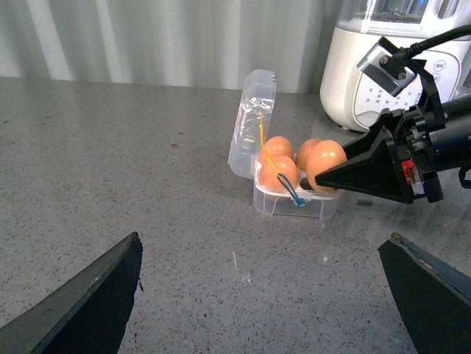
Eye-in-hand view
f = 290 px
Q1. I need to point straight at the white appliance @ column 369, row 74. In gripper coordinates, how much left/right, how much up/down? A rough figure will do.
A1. right: 101 mm; up: 26 mm

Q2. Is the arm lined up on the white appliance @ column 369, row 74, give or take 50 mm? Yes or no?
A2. no

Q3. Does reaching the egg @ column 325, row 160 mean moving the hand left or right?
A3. right

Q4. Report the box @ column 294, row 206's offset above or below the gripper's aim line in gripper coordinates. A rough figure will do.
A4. down: 111 mm

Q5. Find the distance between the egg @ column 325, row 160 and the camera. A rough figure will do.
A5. approximately 284 mm

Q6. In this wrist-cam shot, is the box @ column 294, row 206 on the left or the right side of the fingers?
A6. right

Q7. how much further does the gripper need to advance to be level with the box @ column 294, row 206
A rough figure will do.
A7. approximately 181 mm

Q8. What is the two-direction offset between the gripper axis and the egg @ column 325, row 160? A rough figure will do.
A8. right: 79 mm; down: 55 mm

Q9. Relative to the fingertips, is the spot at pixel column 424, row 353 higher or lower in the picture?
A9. lower

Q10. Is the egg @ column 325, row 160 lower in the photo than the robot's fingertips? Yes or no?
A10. no

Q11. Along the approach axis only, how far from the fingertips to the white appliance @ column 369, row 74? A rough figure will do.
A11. approximately 173 mm

